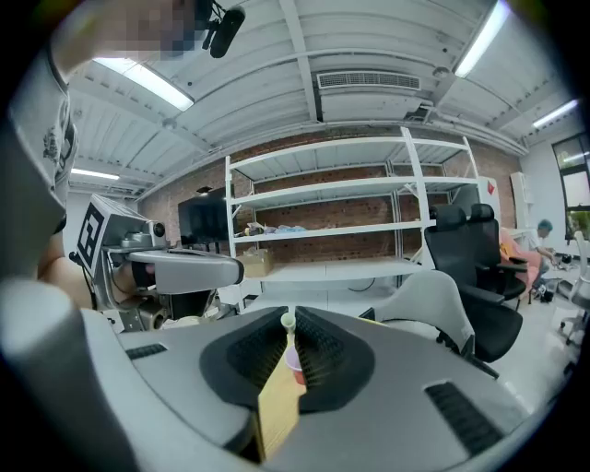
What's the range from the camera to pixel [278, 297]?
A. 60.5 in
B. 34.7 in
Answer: A
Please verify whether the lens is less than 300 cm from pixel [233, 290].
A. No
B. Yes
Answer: B
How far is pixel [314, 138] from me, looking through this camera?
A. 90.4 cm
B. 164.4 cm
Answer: B
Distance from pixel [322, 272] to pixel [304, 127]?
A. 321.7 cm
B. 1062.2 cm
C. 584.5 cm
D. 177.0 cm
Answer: D
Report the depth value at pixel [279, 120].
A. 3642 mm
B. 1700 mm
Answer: B
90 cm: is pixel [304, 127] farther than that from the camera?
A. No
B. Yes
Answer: B
